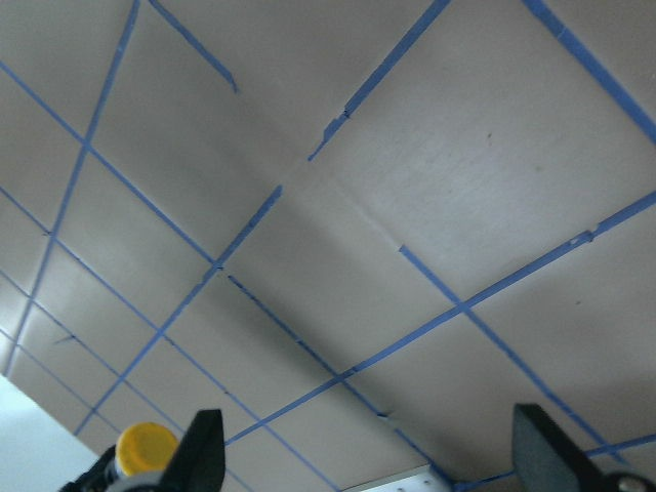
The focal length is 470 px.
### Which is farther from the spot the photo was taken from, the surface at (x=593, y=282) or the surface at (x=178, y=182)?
the surface at (x=178, y=182)

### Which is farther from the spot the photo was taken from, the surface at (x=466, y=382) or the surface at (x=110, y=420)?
the surface at (x=110, y=420)

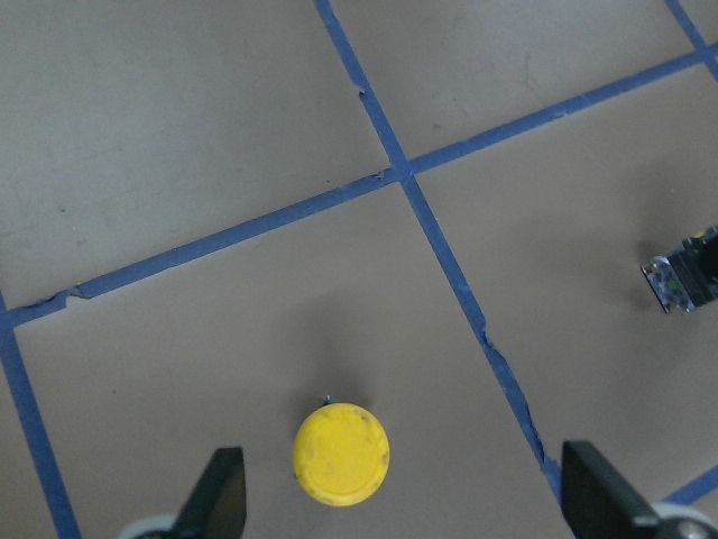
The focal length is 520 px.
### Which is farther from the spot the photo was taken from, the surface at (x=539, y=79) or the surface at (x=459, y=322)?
the surface at (x=539, y=79)

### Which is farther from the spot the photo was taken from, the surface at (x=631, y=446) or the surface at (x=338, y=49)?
the surface at (x=338, y=49)

